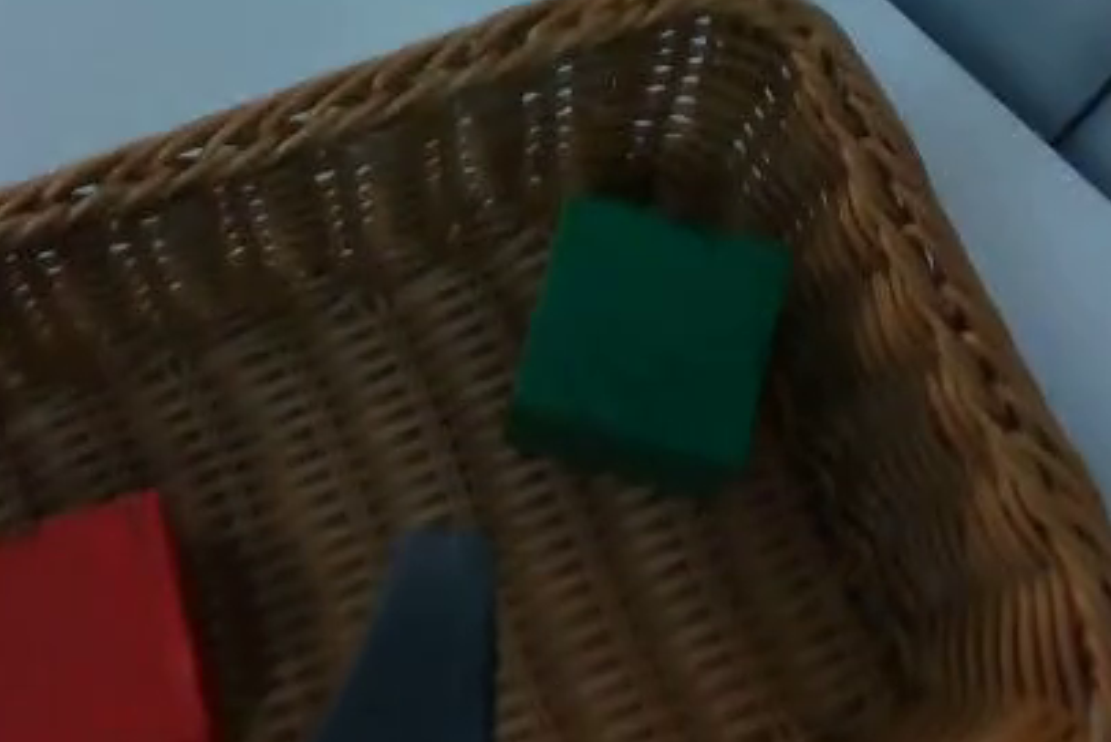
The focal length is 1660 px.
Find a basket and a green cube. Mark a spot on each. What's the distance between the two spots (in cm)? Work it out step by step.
Basket: pixel (255, 313), depth ~ 39.8 cm
Green cube: pixel (647, 357), depth ~ 34.3 cm
Gap in the image plane ~ 8.5 cm
Depth gap = 39.8 - 34.3 = 5.5 cm
Total distance = sqrt(gap in the image plane**2 + depth gap**2) = sqrt(8.5**2 + 5.5**2) = 10.1 cm
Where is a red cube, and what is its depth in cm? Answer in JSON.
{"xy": [61, 636], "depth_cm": 32.5}
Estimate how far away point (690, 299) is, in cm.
34.7
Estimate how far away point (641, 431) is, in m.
0.338
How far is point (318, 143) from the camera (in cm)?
36.3
